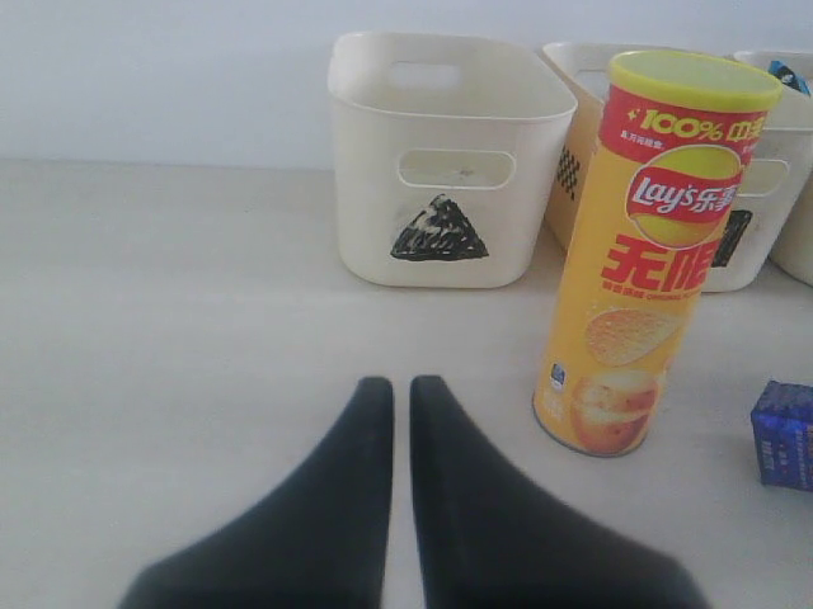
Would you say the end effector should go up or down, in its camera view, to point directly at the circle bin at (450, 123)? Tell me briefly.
In the picture, up.

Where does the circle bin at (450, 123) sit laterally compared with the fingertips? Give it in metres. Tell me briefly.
Probably 0.027 m right.

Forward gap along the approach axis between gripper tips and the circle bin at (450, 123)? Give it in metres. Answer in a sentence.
I'd say 0.292 m.

